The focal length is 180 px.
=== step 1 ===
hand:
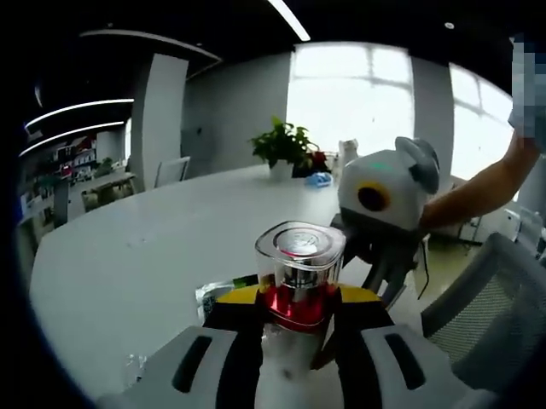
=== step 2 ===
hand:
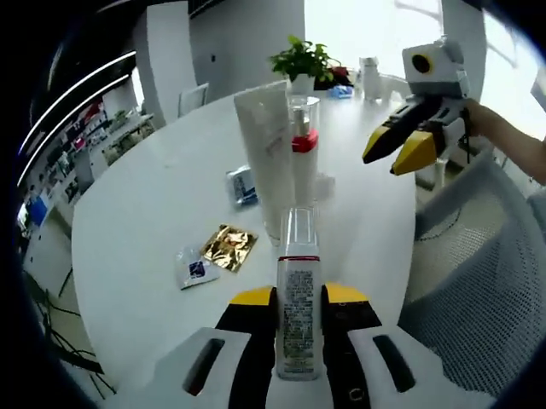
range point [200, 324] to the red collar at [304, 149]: 9.0 in
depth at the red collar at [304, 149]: 6.6 in
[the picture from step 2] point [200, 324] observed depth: 6.4 in
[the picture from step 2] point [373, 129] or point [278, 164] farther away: Point [373, 129]
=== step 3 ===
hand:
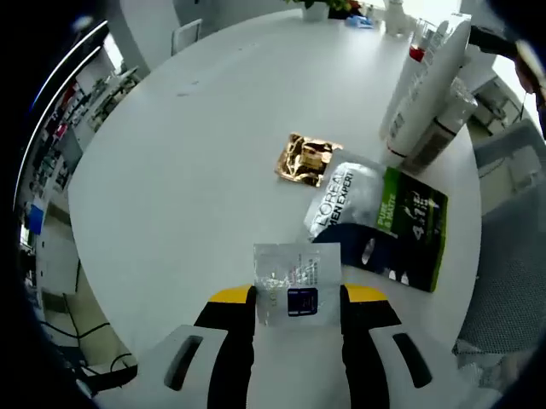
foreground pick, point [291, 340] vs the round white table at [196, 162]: Point [291, 340]
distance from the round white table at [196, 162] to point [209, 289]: 6.0 in
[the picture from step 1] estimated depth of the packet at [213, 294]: 8.9 in
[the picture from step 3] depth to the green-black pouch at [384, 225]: 6.1 in
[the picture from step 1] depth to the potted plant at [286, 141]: 37.6 in
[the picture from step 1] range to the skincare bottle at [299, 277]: 3.1 in
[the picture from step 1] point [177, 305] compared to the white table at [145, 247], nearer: Point [177, 305]
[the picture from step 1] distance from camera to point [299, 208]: 24.1 in
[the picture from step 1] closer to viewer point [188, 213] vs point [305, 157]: Point [188, 213]
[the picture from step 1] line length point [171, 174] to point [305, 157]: 35.5 in
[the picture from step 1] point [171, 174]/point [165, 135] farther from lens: Point [165, 135]
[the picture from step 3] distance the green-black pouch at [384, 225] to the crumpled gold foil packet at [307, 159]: 4.1 in
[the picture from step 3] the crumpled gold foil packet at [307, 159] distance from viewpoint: 7.4 in
